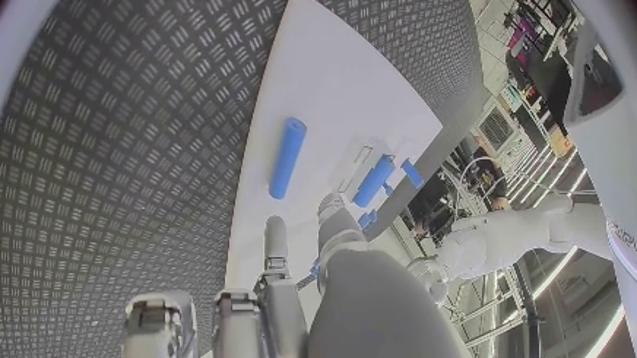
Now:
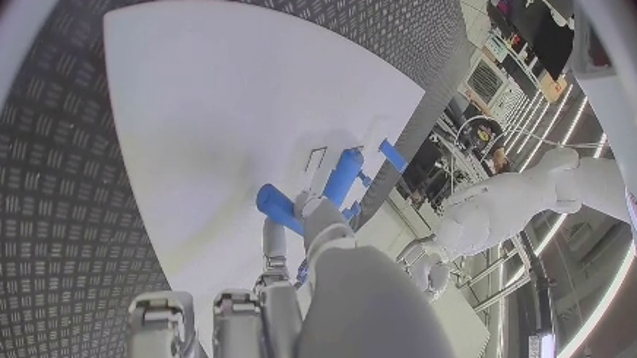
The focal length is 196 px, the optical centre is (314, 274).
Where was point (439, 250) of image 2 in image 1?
[440, 268]
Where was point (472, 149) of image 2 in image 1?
[477, 188]
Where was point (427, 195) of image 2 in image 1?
[429, 229]
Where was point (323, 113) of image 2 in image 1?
[374, 121]
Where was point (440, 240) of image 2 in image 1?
[442, 259]
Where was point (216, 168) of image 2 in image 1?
[306, 131]
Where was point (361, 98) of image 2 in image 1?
[398, 118]
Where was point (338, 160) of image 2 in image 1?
[376, 163]
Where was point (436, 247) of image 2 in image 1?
[437, 265]
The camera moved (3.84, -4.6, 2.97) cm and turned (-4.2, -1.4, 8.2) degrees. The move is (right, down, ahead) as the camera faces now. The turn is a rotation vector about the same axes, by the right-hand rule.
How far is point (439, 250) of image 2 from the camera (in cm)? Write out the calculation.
Same point in image 1: (440, 268)
Lens distortion: too large to triangulate
Depth by eye ≈ 34.9 cm
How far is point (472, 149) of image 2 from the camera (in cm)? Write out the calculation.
Same point in image 1: (477, 188)
Lens distortion: too large to triangulate
Depth by eye ≈ 55.4 cm
